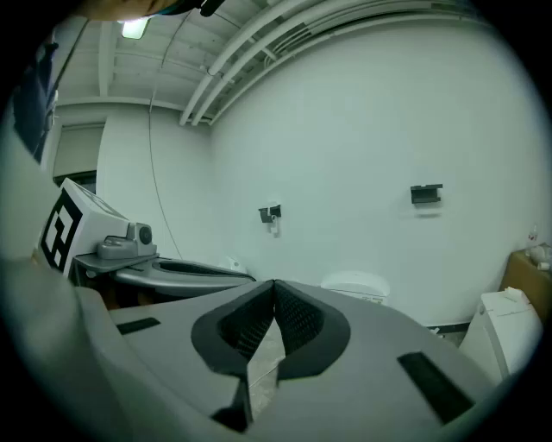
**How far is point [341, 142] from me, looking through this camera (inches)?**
29.3

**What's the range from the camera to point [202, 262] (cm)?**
156.8

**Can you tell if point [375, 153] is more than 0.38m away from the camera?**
yes

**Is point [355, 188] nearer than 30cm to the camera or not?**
no

